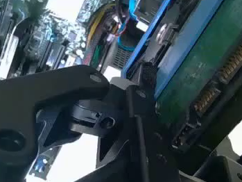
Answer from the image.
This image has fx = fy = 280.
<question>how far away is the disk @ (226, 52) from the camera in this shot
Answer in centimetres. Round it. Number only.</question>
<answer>10</answer>
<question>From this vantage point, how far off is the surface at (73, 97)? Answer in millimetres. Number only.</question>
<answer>95</answer>
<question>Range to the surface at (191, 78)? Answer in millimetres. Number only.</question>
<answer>114</answer>
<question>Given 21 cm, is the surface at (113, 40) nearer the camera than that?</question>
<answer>No.</answer>
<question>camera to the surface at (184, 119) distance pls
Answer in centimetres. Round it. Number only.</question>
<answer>11</answer>
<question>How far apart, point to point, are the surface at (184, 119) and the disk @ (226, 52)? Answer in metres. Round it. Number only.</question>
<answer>0.03</answer>
